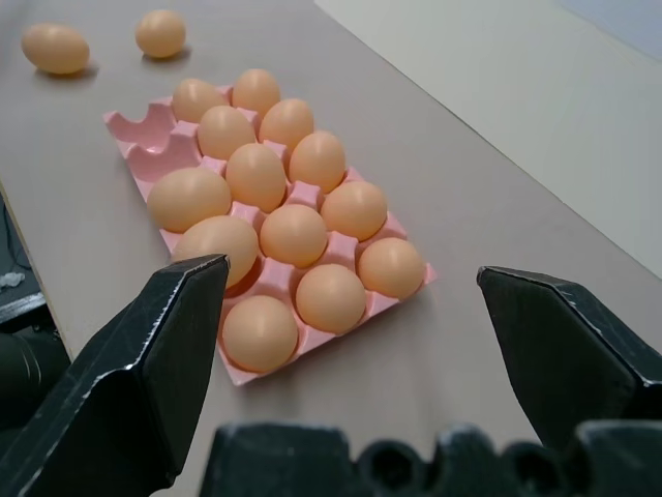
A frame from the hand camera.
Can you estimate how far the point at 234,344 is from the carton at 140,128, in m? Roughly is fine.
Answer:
About 0.20 m.
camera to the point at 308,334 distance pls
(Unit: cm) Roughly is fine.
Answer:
The camera is 21 cm from the point at 308,334.
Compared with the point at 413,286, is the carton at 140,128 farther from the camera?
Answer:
yes
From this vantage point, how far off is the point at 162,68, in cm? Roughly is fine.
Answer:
About 40 cm from the camera.
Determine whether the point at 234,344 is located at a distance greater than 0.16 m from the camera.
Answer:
yes
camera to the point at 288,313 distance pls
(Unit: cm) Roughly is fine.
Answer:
Around 21 cm.
